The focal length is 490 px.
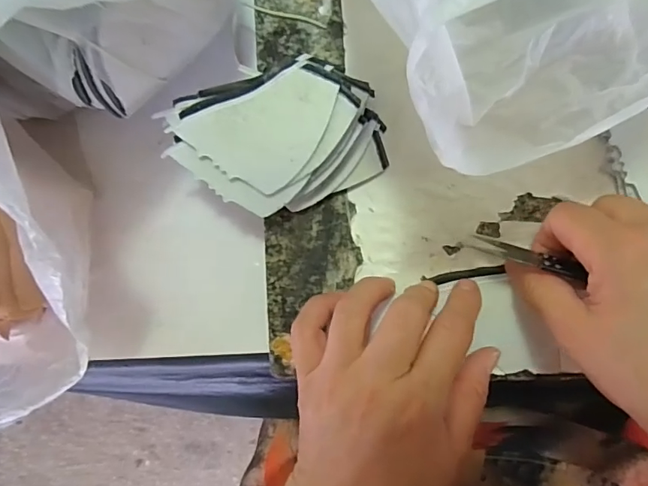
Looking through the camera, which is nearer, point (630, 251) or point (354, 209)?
point (630, 251)

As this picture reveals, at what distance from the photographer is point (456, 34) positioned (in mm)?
193

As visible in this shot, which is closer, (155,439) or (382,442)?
(382,442)

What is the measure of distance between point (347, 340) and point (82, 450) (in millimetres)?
1252

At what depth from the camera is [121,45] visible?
26.5cm

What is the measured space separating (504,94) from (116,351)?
30.5 cm

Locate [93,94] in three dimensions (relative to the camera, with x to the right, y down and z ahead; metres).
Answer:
(-0.131, -0.085, 0.284)

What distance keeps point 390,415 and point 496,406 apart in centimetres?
22.9

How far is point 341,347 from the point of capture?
9.55 inches

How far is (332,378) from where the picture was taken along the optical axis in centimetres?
24.4

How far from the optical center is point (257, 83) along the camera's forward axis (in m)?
0.275

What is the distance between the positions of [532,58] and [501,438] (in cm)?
28.9

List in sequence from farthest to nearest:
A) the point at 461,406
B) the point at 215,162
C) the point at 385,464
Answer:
the point at 215,162
the point at 461,406
the point at 385,464

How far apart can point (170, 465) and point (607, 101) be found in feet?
4.010

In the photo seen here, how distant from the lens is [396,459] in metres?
0.227

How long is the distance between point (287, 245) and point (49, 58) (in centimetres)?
16.3

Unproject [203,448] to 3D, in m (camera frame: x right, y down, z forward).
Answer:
(-0.268, 0.461, 1.120)

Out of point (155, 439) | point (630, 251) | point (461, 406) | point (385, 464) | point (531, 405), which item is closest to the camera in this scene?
point (630, 251)

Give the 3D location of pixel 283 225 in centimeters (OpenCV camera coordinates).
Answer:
(-2.4, -1.1, 30.4)

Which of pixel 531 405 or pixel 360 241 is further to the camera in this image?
pixel 531 405

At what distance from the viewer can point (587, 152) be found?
0.263m

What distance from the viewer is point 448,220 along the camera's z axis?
28.3 centimetres

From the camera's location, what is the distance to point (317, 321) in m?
0.270
